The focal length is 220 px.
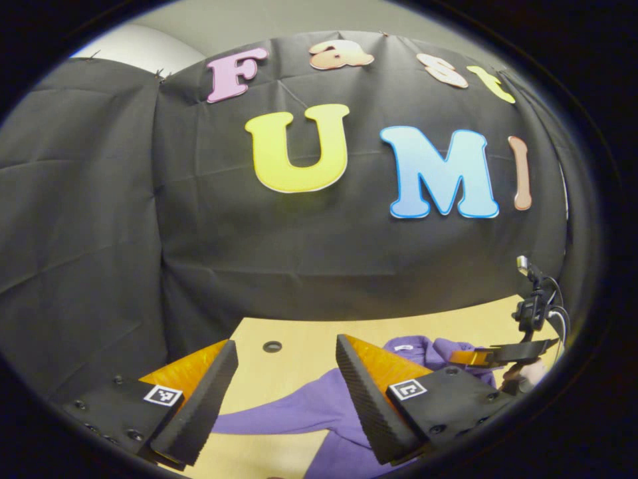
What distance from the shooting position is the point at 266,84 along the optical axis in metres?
0.638

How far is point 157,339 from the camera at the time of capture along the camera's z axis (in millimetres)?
717

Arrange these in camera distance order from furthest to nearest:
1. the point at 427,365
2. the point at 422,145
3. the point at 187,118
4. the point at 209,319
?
the point at 209,319, the point at 187,118, the point at 422,145, the point at 427,365

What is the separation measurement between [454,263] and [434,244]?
0.128m

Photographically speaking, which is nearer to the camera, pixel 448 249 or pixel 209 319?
pixel 448 249

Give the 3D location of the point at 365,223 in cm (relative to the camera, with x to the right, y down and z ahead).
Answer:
(15.3, -5.9, 67.5)

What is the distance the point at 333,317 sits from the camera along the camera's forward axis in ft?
2.432

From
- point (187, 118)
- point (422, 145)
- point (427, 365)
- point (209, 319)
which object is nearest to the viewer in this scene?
point (427, 365)

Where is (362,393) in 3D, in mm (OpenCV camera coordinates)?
(26, 85, 77)

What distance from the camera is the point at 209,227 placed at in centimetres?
75.6

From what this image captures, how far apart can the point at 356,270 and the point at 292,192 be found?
14.30 inches

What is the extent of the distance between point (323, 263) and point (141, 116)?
1174mm

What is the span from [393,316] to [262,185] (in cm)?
72.0

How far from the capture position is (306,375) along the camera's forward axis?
0.453 meters

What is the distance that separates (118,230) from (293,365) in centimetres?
88.5

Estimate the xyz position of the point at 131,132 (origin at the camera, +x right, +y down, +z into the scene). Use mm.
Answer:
(-827, -590, 569)

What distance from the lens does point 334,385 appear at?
407 mm

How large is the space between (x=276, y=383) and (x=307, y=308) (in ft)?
1.168

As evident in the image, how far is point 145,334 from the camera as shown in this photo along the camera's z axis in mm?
649

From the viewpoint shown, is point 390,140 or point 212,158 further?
point 212,158

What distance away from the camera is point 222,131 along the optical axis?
0.686 metres

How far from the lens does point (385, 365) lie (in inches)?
3.78
